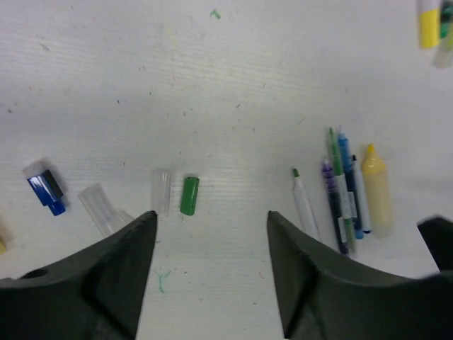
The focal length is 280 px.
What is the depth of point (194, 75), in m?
0.211
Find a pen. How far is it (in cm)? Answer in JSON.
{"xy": [343, 143], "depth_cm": 25.3}
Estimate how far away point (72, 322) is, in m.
0.065
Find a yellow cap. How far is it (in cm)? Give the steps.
Pixel: (429, 19)
Edges: (420, 28), (439, 28)
Size in pixels = 439 − 420 = 19 px
Actual size ≈ 1.6 cm
Depth = focal length × actual size / size in pixels = 280 × 1.6 / 19 = 23.6 cm
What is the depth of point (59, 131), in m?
0.198
